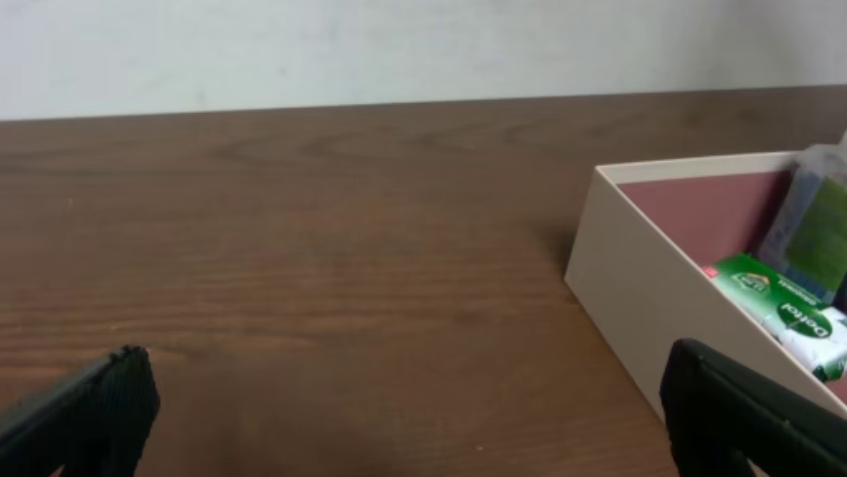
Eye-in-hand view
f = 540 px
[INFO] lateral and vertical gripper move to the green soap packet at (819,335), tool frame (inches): 9.0 right, then 5.1 down
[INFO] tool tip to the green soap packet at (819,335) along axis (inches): 5.9
